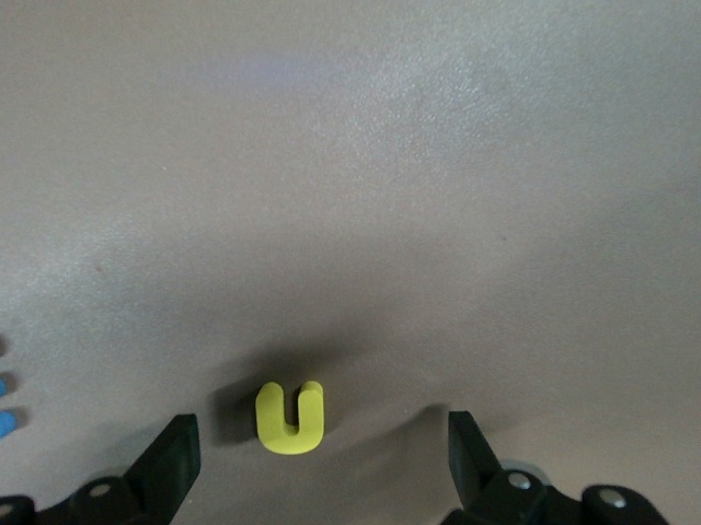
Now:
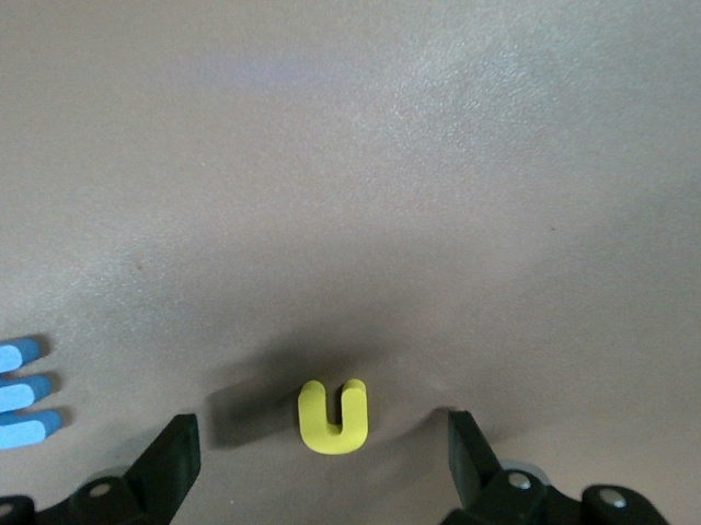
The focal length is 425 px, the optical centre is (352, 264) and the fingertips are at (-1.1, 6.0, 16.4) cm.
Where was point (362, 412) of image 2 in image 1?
[318, 414]
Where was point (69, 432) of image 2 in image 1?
[24, 434]
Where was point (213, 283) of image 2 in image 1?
[172, 286]
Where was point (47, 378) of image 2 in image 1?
[1, 380]
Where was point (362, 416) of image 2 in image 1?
[318, 417]
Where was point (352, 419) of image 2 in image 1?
[308, 420]
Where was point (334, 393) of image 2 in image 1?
[292, 394]
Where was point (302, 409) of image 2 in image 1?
[260, 410]
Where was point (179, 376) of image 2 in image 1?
[138, 377]
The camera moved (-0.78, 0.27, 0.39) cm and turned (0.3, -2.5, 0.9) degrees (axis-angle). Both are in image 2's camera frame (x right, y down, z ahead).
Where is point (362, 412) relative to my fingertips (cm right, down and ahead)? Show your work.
Match in image 1: (318, 414)
Lens distortion: small
Corrected for the turn = (318, 414) rotated by (-0.3, 2.5, -0.9) degrees = (339, 417)
Disparity in x = 339 − 362 = -23 px
Pixels from centre = 339 − 352 = -13 px
Depth = (focal length × move right − pixels from centre × move ahead) / disparity = (425 × (-0.78) − (-13) × 0.39) / (-23) = (-331.5 − (-5.07)) / (-23) = -326.43 / (-23) = 14.2 cm
Right of the camera = (x − centre x) × depth / focal length = (362 − 352) × 14.2 / 425 = 0.3 cm
Down from the camera = (y − centre y) × depth / focal length = (412 − 264) × 14.2 / 425 = 4.9 cm
From the fingertips = (right, down, depth) − fingertips = (0.3, 4.9, 14.2) − (-1.1, 6.0, 16.4) = (1.4, -1.1, -2.2) cm
Is that point where the fingertips would close? maybe
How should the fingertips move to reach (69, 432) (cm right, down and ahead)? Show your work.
Match in image 1: (24, 434)
Lens distortion: small
Corrected for the turn = (24, 434) rotated by (-0.3, 2.5, -0.9) degrees = (55, 436)
Disparity in x = 55 − 69 = -14 px
Pixels from centre = 55 − 352 = -297 px
Depth = (focal length × move right − pixels from centre × move ahead) / disparity = (425 × (-0.78) − (-297) × 0.39) / (-14) = (-331.5 − (-115.83)) / (-14) = -215.67 / (-14) = 15.4 cm
Right of the camera ≈ -10.4 cm
Down from the camera ≈ 6.2 cm
From the fingertips = (right, down, depth) − fingertips = (-10.4, 6.2, 15.4) − (-1.1, 6.0, 16.4) = (-9.3, 0.2, -1.0) cm
Is that point where the fingertips would close? no
